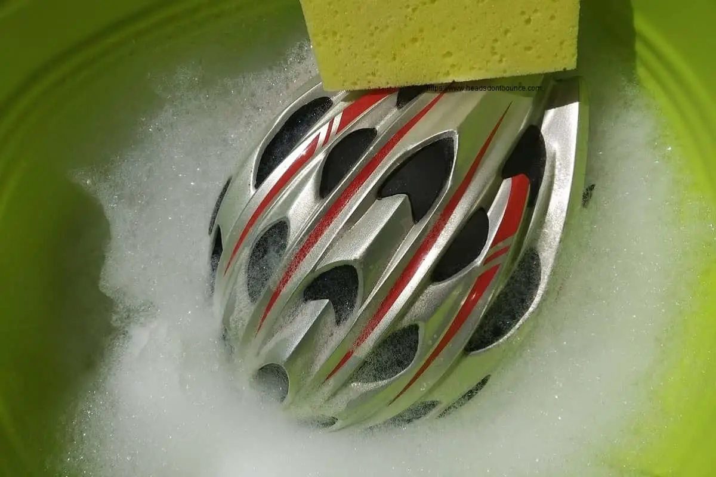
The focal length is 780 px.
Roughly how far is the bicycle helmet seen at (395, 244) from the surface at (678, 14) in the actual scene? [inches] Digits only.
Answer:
7.8
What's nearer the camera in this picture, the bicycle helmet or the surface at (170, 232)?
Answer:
bicycle helmet
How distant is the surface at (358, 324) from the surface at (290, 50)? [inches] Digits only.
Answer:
8.1
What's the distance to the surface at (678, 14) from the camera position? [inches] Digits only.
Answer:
16.7
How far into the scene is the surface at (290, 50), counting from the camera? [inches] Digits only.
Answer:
20.6
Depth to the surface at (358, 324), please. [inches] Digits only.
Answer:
16.6
